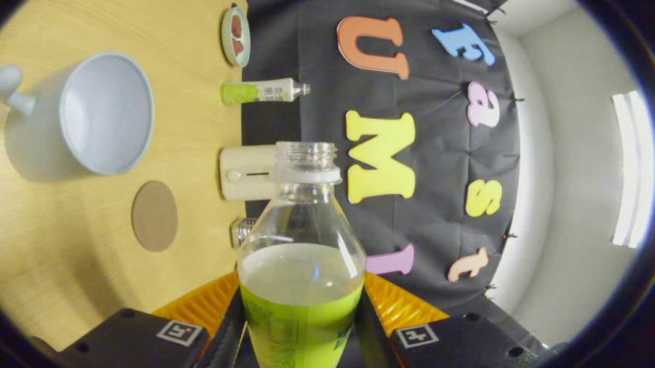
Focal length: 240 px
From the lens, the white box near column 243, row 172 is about 0.46 metres away.
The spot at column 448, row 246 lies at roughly 0.98 metres from the camera.
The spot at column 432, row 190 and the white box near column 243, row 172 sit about 0.76 metres from each other.
